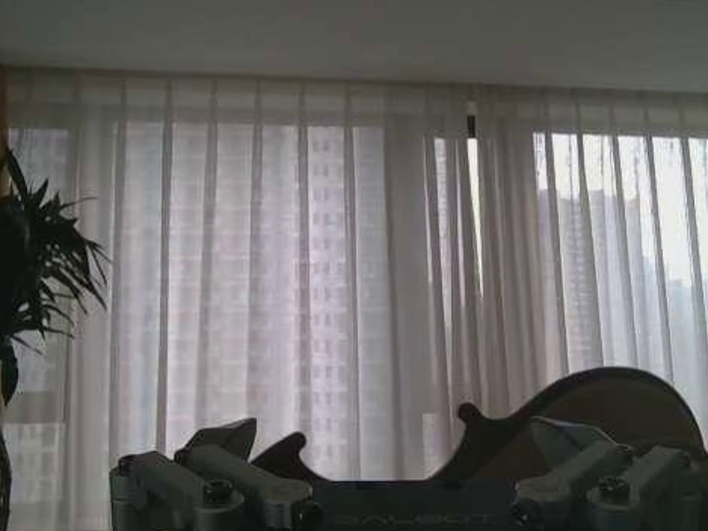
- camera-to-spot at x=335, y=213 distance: 2.48 m
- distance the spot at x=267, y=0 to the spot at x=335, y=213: 0.90 m
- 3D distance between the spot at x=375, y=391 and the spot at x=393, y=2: 1.41 m
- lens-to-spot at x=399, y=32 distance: 2.02 m
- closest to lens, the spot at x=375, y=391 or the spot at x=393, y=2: the spot at x=393, y=2
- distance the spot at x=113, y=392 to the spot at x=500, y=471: 1.46 m
